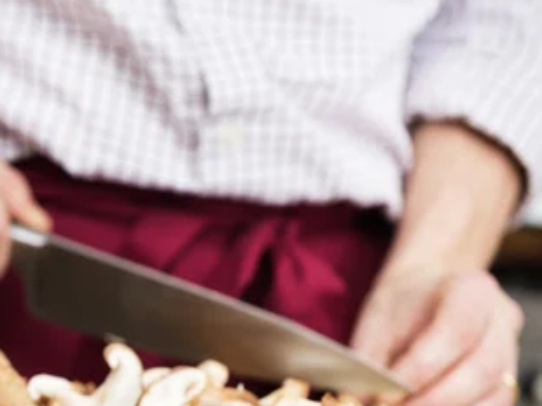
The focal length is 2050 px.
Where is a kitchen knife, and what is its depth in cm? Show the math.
Pixel: (180, 317)
Edges: (13, 258), (404, 391)
Apparent size = √((404 − 13)² + (391 − 258)²) = 413 px
True size ≈ 20.7 cm
Distance = focal length × true size ÷ apparent size = 2050 × 20.7 ÷ 413 = 102.7 cm
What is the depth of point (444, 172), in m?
1.151
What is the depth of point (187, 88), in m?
1.057
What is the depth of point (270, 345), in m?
1.026
